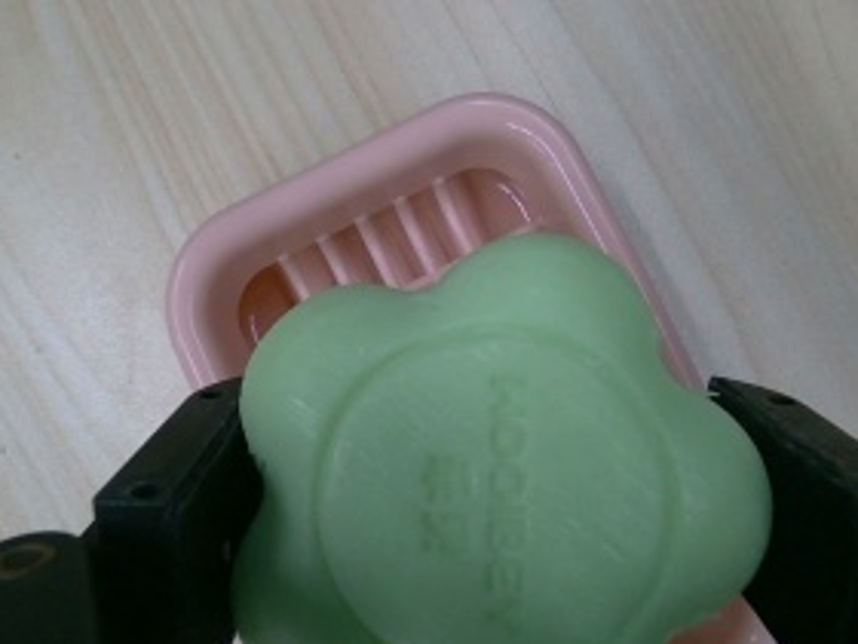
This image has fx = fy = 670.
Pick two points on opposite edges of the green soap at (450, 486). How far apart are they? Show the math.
Actual span ≈ 5.6 cm
Opposite edges: (268, 486), (764, 486)
Apparent span = 764 - 268 = 496 px
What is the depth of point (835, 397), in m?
0.148
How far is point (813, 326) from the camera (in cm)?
14.9
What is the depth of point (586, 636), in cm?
6.8
